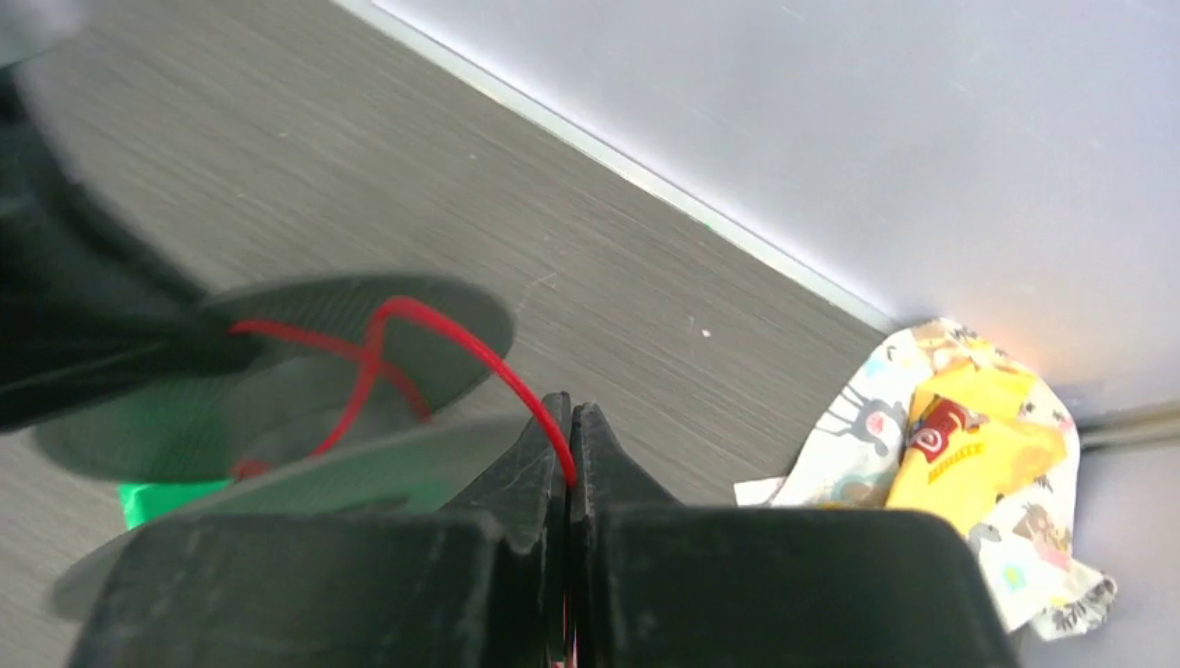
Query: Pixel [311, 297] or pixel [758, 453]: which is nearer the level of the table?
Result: pixel [758, 453]
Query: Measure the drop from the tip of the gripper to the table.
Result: 36.9cm
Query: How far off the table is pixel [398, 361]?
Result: 26.7cm
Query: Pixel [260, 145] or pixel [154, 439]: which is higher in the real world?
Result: pixel [154, 439]
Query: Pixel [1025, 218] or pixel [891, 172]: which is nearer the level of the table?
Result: pixel [891, 172]
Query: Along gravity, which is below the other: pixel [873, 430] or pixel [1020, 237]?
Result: pixel [873, 430]
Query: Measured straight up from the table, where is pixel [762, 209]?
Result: 2.2cm
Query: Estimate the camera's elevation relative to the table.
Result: 51.3cm
